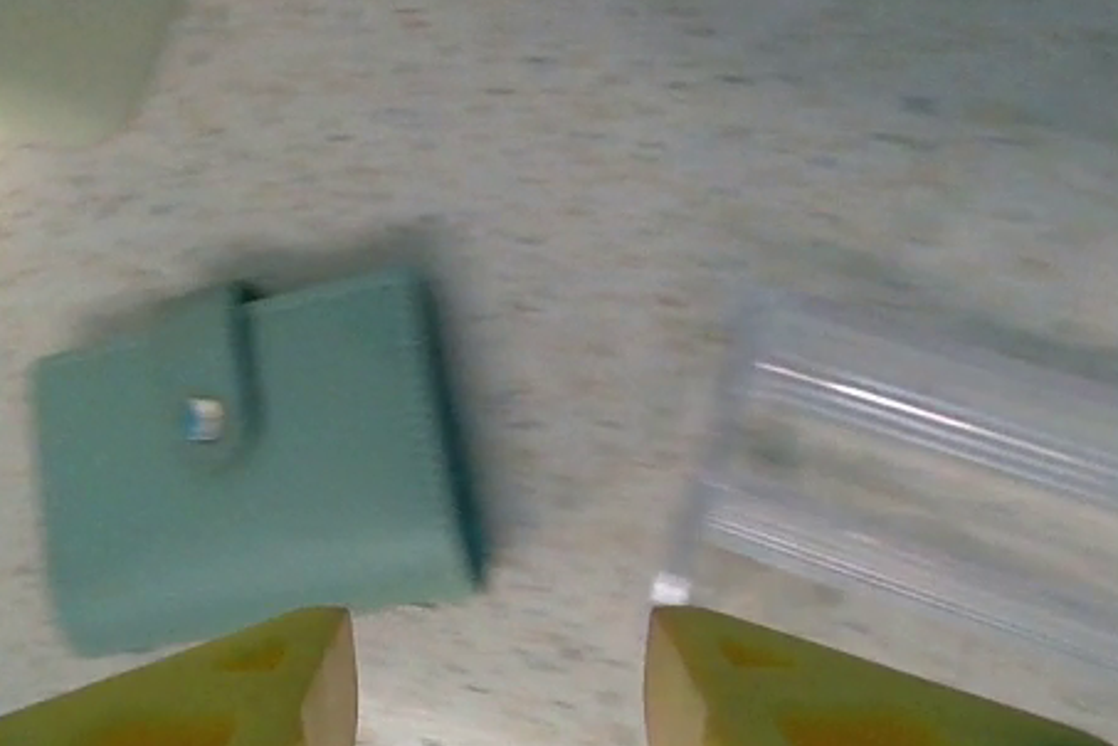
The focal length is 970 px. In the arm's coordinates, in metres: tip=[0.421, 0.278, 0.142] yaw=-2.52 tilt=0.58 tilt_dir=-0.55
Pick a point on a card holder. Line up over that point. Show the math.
Card holder: at (257, 453)
Going straight down, the gripper lands at: (639, 490)
Offset right in the image ~ -0.083 m
Offset up in the image ~ 0.009 m
Image right, in the arm's axes = (cos(yaw), sin(yaw)) = (cos(-2.52), sin(-2.52)) = (-0.813, -0.582)
Image up, in the arm's axes = (-sin(yaw), cos(yaw)) = (0.582, -0.813)
Move = offset right * image right + offset up * image up = -0.083 * (-0.813, -0.582) + 0.009 * (0.582, -0.813) = (0.073, 0.041) m
Target = tip + move = (0.421, 0.278) + (0.073, 0.041) = (0.494, 0.319) m
Length of the move = sqrt(0.073**2 + 0.041**2) = 0.084 m
Lined up before the move (within 0.02 m)? 0.084 >= 0.02, so no
